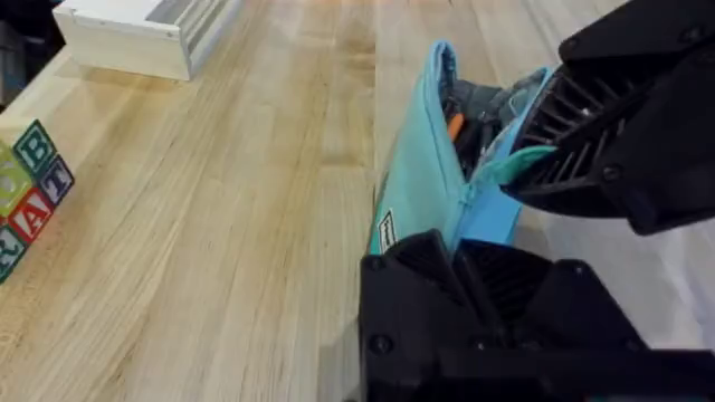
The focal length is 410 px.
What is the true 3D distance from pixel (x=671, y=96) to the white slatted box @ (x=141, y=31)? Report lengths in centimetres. 39.2 centimeters.
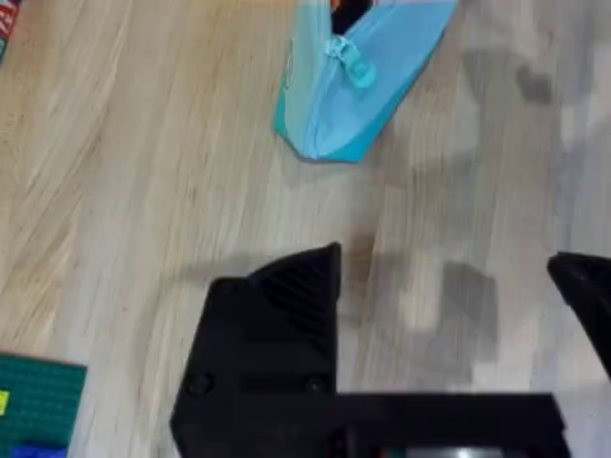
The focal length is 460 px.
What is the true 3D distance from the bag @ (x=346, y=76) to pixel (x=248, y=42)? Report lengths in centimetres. 12.9 centimeters.
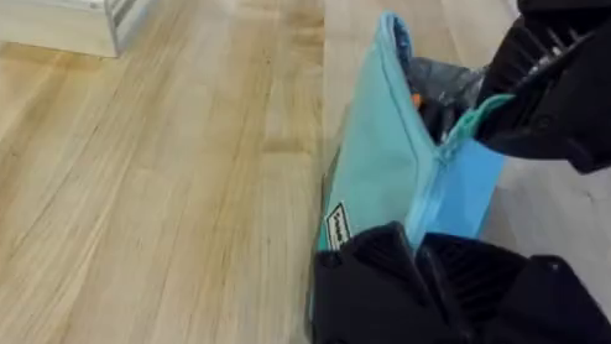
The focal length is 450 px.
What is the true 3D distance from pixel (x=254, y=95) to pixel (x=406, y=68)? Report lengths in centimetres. 12.7 centimeters.
